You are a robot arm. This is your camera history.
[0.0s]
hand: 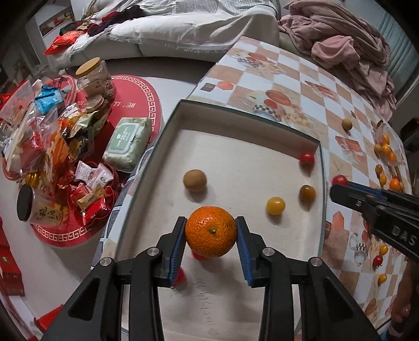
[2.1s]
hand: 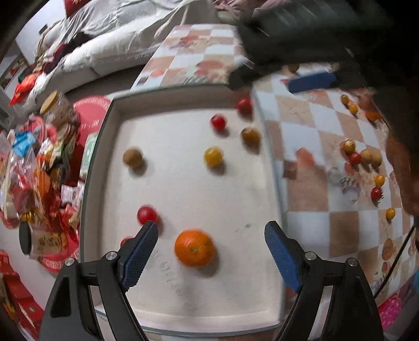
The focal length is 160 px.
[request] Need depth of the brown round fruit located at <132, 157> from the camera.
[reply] 170mm
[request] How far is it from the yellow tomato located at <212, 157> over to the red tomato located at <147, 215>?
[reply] 90mm
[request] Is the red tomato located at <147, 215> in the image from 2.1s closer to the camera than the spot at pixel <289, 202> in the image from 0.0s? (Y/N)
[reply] Y
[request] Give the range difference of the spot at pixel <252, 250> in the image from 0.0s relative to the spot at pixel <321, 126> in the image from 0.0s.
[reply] -169mm
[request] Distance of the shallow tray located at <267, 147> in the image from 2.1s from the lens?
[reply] 163mm
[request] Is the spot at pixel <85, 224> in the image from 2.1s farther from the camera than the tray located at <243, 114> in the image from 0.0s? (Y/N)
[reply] N
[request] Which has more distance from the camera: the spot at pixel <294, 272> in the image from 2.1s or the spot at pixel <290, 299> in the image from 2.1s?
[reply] the spot at pixel <290, 299> in the image from 2.1s
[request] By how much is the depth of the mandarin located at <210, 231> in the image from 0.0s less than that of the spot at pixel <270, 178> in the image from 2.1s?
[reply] 62mm
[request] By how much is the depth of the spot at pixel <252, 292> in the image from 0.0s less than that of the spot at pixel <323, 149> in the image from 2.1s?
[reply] 49mm
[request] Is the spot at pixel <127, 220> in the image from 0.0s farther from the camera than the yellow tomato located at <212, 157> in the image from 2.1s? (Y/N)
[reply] N
